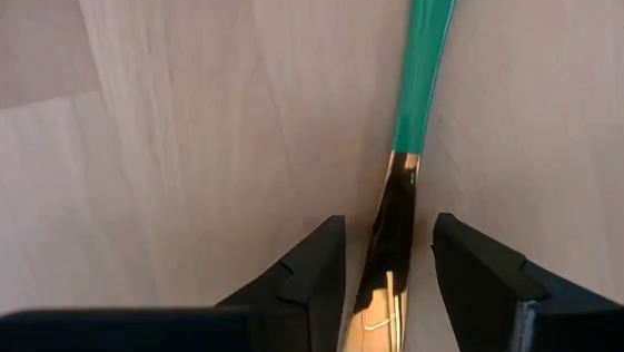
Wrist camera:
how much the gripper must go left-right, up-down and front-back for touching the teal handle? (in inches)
right: 0.5 inches, up: 2.6 inches, forward: 1.1 inches

